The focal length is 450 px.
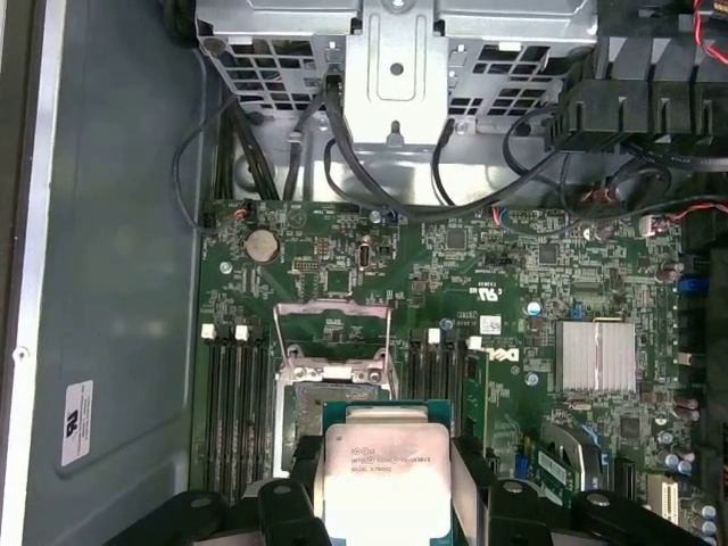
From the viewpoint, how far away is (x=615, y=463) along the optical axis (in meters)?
0.272

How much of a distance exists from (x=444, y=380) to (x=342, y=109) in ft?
0.546

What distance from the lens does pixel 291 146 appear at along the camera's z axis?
1.010 feet

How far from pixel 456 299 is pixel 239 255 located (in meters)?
0.141

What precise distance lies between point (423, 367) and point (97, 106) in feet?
0.701

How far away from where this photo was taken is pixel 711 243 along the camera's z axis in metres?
0.265

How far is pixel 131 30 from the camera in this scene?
20.5 centimetres

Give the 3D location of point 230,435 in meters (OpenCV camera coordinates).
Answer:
(-0.081, 0.097, 0.279)

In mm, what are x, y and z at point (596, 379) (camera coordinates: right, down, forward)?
(141, 61, 269)

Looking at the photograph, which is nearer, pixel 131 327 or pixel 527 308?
pixel 131 327

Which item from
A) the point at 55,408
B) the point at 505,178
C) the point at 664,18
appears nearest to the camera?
the point at 55,408

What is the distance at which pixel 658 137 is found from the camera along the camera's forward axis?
0.712 ft

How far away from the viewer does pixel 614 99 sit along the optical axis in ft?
0.700

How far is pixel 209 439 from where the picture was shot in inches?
10.95

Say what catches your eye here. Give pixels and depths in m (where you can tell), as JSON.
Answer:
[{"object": "green motherboard", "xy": [513, 274], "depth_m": 0.284}, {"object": "finned heatsink", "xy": [597, 354], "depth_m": 0.269}, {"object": "cpu cover", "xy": [333, 311]}]

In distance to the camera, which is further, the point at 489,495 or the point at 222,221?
the point at 222,221

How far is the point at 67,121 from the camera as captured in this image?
0.163 metres

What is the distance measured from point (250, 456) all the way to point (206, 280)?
114 millimetres
